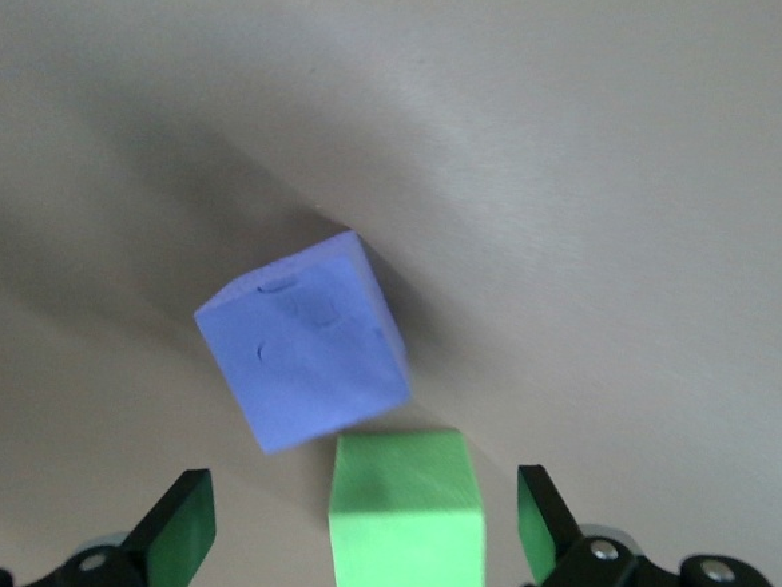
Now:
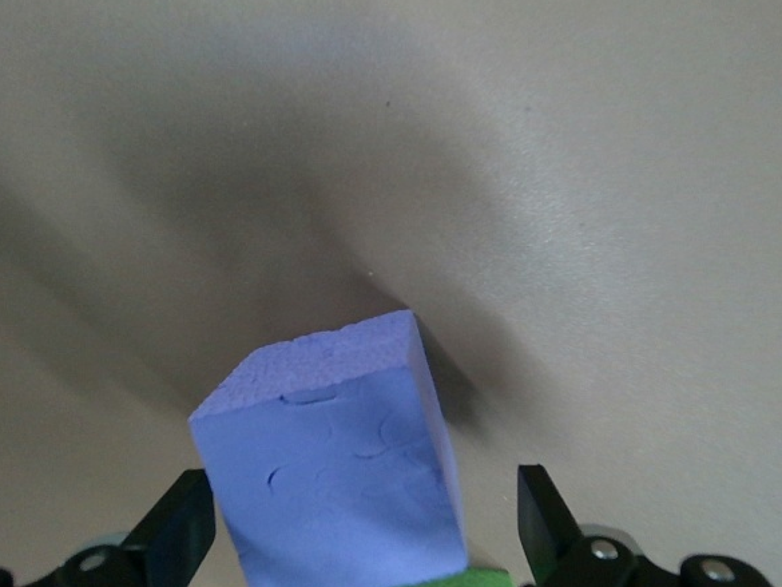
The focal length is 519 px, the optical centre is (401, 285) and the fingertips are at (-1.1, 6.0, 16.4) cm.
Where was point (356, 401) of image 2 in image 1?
[312, 284]
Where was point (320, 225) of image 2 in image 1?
[273, 173]
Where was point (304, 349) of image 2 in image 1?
[273, 267]
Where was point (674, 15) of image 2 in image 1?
out of view
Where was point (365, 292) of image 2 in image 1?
[316, 224]
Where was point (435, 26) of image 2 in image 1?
[340, 4]
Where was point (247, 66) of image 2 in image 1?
[197, 52]
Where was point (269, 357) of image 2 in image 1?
[248, 277]
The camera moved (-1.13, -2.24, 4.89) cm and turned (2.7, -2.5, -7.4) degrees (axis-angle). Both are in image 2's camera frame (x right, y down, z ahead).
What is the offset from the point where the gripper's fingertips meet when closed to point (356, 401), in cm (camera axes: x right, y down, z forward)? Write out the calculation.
Match in image 1: (312, 284)
Lens distortion: small
Corrected for the turn = (312, 284) rotated by (-2.7, 2.5, 7.4) degrees = (334, 298)
Parallax in y = 298 − 401 = -103 px
Pixels from centre = 298 − 285 = 13 px
Depth = (focal length × move down − pixels from centre × move ahead) / parallax = (519 × (-2.24) − 13 × 4.89) / (-103) = (-1162.56 − 63.57) / (-103) = -1226.13 / (-103) = 11.9 cm
Right of the camera = (x − centre x) × depth / focal length = (356 − 401) × 11.9 / 519 = -1.0 cm
Down from the camera = (y − centre y) × depth / focal length = (401 − 285) × 11.9 / 519 = 2.7 cm
From the fingertips = (right, down, depth) − fingertips = (-1.0, 2.7, 11.9) − (-1.1, 6.0, 16.4) = (0.1, -3.3, -4.5) cm
Between the fingers? no
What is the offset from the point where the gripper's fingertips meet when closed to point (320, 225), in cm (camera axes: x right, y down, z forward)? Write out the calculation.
Match in image 1: (273, 173)
Lens distortion: small
Corrected for the turn = (273, 173) rotated by (-2.7, 2.5, 7.4) degrees = (311, 185)
Parallax in y = 185 − 225 = -40 px
Pixels from centre = 185 − 285 = -100 px
Depth = (focal length × move down − pixels from centre × move ahead) / parallax = (519 × (-2.24) − (-100) × 4.89) / (-40) = (-1162.56 − (-489)) / (-40) = -673.56 / (-40) = 16.8 cm
Right of the camera = (x − centre x) × depth / focal length = (320 − 401) × 16.8 / 519 = -2.6 cm
Down from the camera = (y − centre y) × depth / focal length = (225 − 285) × 16.8 / 519 = -1.9 cm
From the fingertips = (right, down, depth) − fingertips = (-2.6, -1.9, 16.8) − (-1.1, 6.0, 16.4) = (-1.5, -7.9, 0.4) cm
Between the fingers? no
